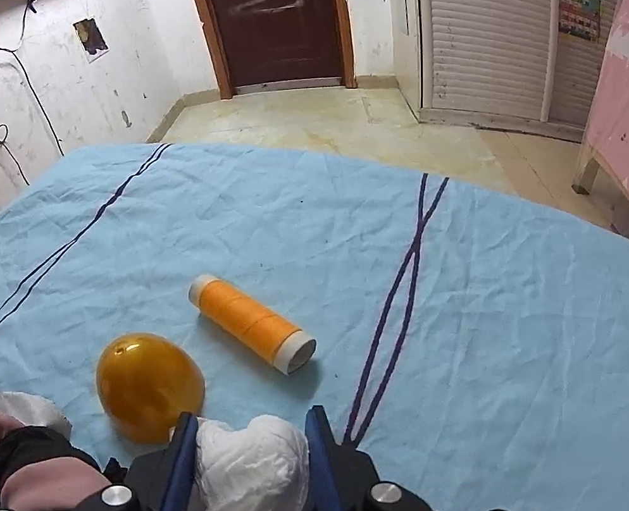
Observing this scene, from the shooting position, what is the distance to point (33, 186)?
11.25 inches

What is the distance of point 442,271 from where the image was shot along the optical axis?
0.176 m

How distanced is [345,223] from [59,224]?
19.7 centimetres

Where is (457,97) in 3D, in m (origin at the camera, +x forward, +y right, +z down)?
(1.881, 0.788, -0.871)

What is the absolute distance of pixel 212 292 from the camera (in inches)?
6.08

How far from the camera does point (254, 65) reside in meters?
2.386

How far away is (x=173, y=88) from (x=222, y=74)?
1.126 ft

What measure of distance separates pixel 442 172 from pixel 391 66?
114.8 cm

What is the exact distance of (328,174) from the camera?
23.8 centimetres

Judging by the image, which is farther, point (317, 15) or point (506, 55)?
point (317, 15)

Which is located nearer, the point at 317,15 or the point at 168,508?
the point at 168,508

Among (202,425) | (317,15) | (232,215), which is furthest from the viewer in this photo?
(317,15)

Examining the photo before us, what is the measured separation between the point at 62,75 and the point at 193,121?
1069mm

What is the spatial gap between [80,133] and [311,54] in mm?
1572

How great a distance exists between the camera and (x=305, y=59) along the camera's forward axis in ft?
7.722

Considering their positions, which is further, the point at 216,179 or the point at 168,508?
the point at 216,179

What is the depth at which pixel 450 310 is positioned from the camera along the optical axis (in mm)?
160

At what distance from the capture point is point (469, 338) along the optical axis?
0.491 ft

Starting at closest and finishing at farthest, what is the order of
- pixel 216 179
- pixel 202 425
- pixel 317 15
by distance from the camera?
pixel 202 425 < pixel 216 179 < pixel 317 15

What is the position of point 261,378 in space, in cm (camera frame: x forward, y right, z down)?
(14.1, -2.0, 4.7)

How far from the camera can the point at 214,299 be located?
0.153 metres

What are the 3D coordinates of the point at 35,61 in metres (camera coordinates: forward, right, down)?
(1.043, -0.969, -0.797)
